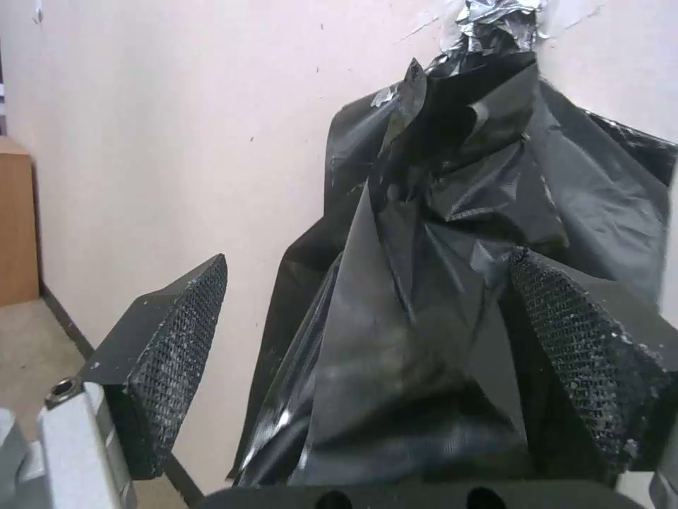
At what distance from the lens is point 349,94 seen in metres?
0.44
